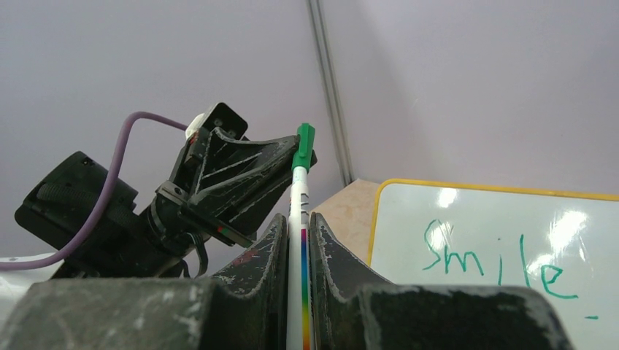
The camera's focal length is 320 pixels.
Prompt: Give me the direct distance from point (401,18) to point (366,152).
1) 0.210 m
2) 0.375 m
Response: 2)

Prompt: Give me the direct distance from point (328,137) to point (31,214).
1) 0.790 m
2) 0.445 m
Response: 1)

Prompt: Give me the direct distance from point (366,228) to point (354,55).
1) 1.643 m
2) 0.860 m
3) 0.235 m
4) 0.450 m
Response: 4)

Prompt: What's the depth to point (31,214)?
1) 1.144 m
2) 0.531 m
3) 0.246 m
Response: 3)

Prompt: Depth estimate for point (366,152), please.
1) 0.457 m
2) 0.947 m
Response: 2)

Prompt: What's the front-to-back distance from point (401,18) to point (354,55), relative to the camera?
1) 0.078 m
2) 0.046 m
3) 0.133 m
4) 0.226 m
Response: 3)

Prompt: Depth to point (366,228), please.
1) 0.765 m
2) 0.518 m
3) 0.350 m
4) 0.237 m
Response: 1)

